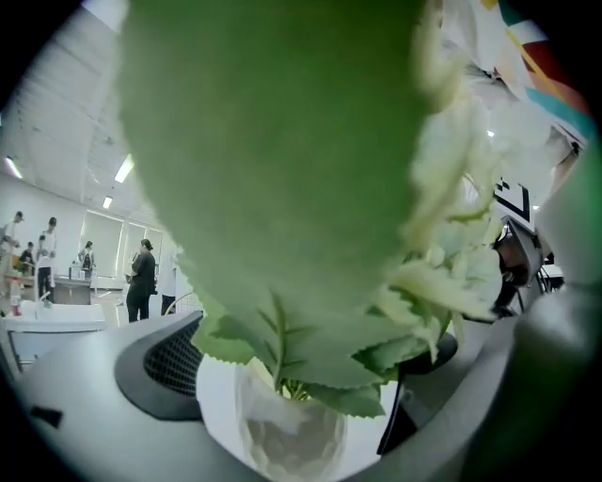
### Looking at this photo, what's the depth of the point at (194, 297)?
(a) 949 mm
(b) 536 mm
a

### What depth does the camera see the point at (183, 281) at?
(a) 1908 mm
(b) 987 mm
b

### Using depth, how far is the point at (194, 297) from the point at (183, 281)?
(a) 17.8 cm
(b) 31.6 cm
a

